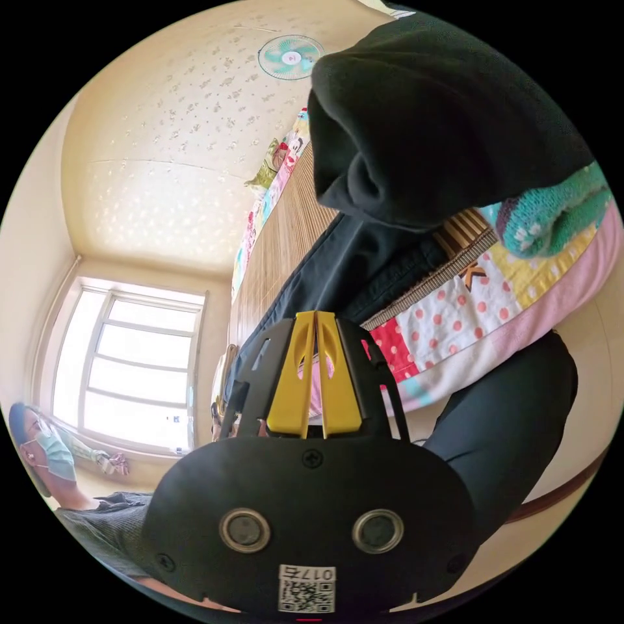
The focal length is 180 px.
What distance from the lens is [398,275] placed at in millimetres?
185

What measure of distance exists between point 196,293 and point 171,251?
2.051 ft

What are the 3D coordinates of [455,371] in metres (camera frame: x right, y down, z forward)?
(0.141, 0.052, 0.142)

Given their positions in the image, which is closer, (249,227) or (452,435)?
(452,435)

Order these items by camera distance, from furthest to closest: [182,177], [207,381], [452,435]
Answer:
[207,381] → [182,177] → [452,435]

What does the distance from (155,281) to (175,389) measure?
1.383m

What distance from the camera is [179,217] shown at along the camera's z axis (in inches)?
55.79

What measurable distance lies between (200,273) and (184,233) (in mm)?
659

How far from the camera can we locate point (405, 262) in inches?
7.02

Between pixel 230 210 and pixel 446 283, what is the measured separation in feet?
6.499

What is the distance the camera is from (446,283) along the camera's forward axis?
148 mm

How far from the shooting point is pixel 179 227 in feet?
4.980

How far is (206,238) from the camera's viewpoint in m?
1.734

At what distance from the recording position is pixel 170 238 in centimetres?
158.7

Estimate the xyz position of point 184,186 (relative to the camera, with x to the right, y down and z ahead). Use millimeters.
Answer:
(-1195, -1234, 1165)

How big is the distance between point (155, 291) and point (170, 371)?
3.435ft

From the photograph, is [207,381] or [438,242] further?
[207,381]

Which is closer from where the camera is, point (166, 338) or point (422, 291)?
point (422, 291)

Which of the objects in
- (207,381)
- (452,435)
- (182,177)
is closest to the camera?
(452,435)

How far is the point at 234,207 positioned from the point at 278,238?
51.78 inches

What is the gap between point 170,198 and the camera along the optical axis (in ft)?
3.966

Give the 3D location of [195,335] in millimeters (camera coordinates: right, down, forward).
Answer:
(-1397, 203, 1898)

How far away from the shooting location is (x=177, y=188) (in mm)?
1153
